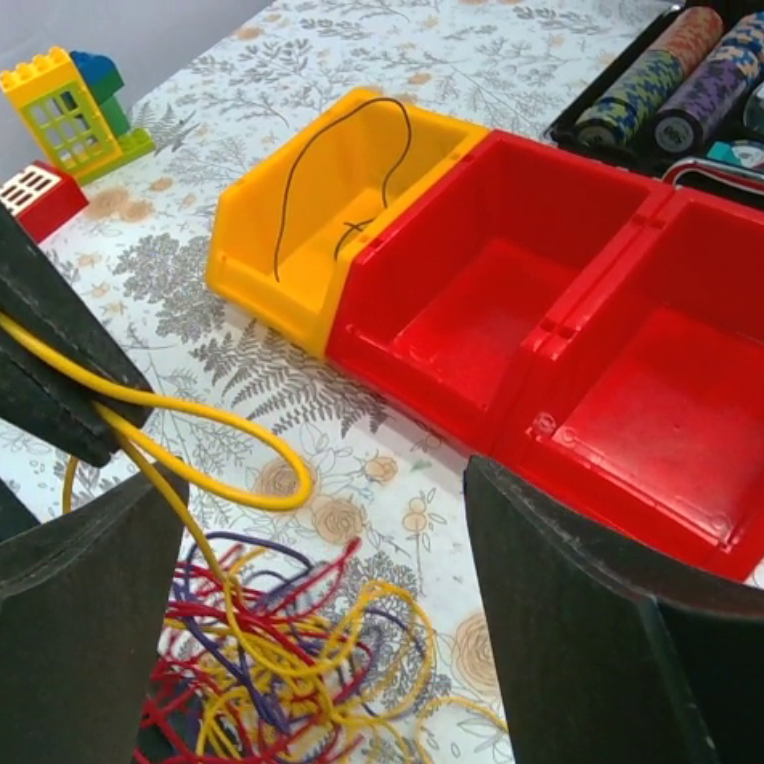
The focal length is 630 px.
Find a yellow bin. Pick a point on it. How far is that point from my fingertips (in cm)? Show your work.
Where the fingertips would meet: pixel (323, 473), depth: about 14.9 cm
Yellow bin: pixel (331, 212), depth: about 49.0 cm
Forward = object depth - fingertip depth = 49.0 - 14.9 = 34.1 cm
Right of the fingertips: about 0.3 cm
Down from the fingertips: about -15.9 cm
Total distance = sqrt(forward^2 + right^2 + down^2) = sqrt(34.1^2 + 0.3^2 + (-15.9)^2) = 37.6 cm
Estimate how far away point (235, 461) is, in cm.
39.3
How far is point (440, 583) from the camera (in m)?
0.325
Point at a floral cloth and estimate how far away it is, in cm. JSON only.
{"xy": [495, 63], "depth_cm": 58.9}
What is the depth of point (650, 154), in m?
0.450
